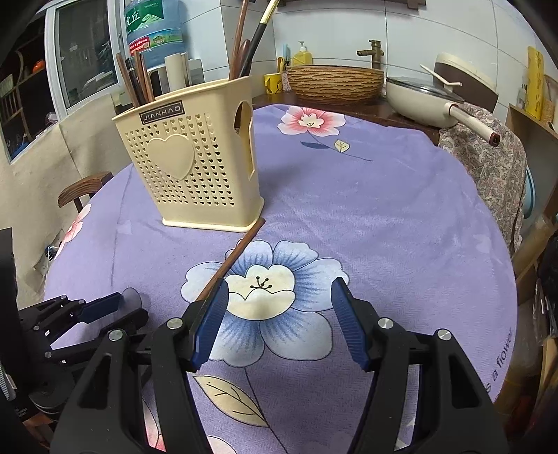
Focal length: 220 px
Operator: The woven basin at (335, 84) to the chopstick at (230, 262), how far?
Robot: I'd say 65.4 cm.
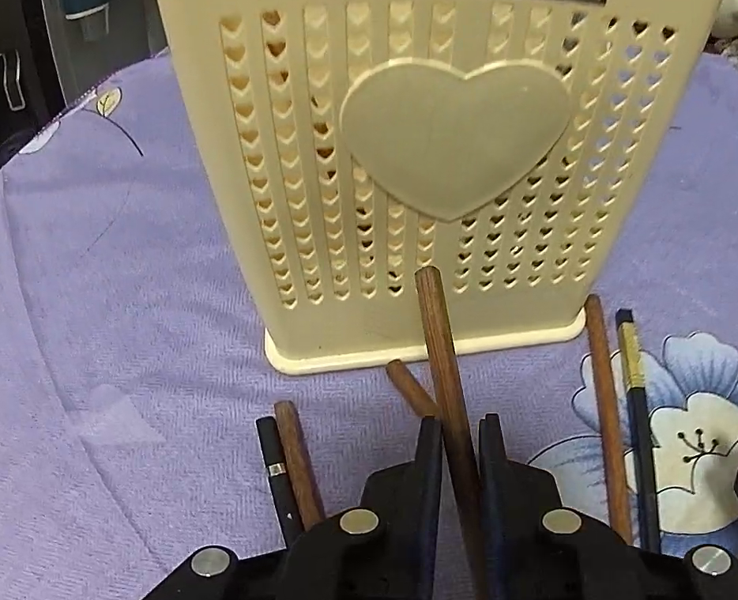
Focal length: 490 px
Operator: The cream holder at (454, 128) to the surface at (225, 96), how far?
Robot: I'd say 5.5 cm.
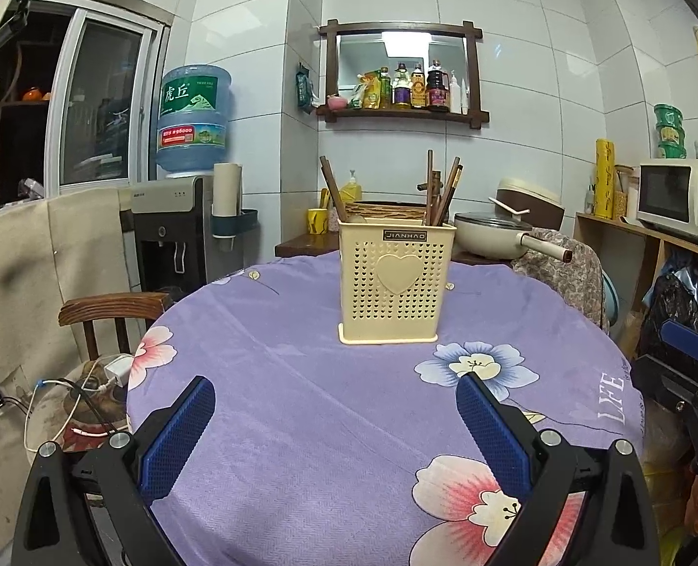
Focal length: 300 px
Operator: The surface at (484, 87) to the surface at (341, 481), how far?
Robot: I'd say 152.0 cm.
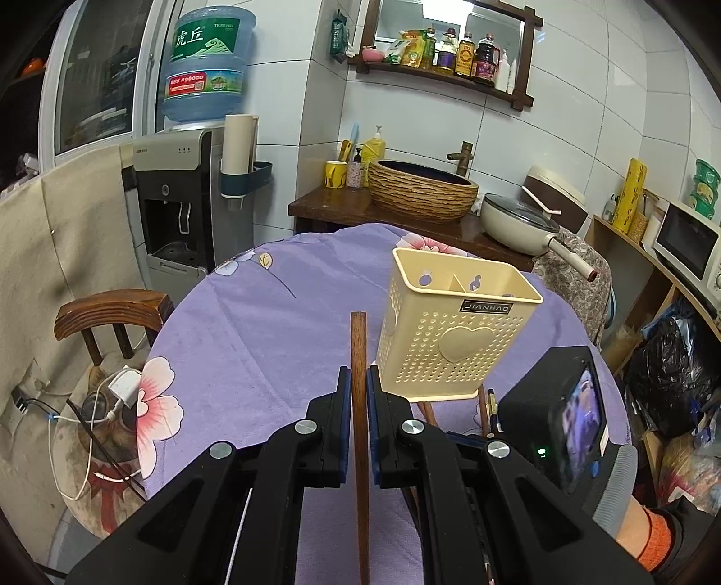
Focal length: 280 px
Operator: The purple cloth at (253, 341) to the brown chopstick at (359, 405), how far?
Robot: I'd say 26.0 cm.
